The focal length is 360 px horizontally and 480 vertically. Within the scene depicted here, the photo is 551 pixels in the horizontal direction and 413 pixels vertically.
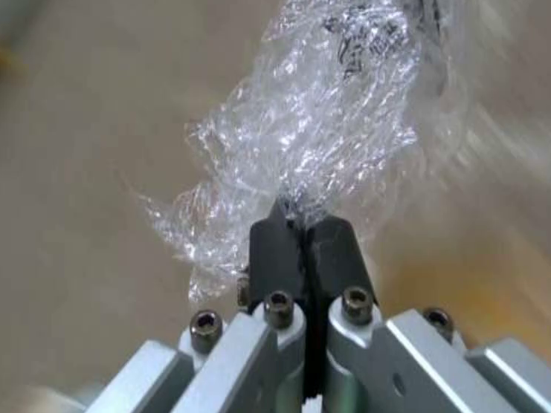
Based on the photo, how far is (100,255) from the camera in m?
0.735

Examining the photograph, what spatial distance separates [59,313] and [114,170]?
0.278 metres

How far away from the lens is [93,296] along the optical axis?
2.251ft

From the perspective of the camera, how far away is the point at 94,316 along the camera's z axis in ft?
2.153

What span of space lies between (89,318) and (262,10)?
616mm

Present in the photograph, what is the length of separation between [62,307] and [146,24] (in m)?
0.765

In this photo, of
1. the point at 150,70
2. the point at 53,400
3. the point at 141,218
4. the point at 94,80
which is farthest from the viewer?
the point at 94,80

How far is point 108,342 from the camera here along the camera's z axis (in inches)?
23.73

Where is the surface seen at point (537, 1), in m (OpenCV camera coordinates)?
(0.335, -0.197, 0.478)

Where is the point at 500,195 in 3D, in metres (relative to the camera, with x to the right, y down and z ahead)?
(0.241, -0.009, 0.396)

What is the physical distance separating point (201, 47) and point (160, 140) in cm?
22.9

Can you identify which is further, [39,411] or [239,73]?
[239,73]

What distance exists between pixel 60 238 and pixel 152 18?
2.063 ft

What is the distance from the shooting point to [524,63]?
1.471 ft

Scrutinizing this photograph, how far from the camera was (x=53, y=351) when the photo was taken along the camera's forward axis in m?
0.671

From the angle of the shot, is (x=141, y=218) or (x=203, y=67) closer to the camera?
(x=141, y=218)

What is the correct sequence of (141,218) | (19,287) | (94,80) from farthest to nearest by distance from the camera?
(94,80)
(19,287)
(141,218)

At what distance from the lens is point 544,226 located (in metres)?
0.363

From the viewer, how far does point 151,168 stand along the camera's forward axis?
78.4cm

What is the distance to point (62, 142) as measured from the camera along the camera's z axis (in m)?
1.074

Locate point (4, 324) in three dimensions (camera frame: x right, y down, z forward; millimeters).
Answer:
(-628, 205, 811)

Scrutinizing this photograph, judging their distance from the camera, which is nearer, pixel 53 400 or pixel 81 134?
pixel 53 400

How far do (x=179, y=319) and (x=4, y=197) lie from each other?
0.911 meters
